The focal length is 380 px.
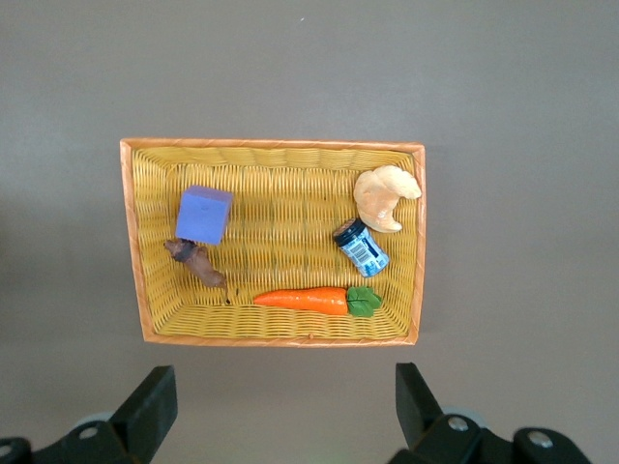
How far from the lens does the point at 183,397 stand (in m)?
0.62

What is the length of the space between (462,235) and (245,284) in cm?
34.2

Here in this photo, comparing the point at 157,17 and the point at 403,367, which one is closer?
the point at 403,367

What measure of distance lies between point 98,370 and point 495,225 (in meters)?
0.67

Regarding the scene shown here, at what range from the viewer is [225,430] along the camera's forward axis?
0.63m

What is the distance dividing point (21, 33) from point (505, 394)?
0.91 metres

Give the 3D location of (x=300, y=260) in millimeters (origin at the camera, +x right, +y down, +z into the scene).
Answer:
(-17, 41, 570)

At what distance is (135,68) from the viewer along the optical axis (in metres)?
0.52

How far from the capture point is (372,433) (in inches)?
25.02

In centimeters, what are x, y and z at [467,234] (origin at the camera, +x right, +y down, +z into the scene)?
(23.8, 0.1, 57.0)

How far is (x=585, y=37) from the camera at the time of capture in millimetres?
517

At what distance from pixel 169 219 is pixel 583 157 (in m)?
0.62

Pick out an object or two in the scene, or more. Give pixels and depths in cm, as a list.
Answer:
- yellow tray (136, 233): 49.6 cm

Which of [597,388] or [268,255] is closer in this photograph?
[268,255]

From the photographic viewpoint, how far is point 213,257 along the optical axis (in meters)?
0.57

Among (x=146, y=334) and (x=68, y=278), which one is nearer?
(x=146, y=334)

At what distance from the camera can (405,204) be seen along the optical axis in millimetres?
520

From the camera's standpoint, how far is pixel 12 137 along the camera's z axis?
0.53 meters
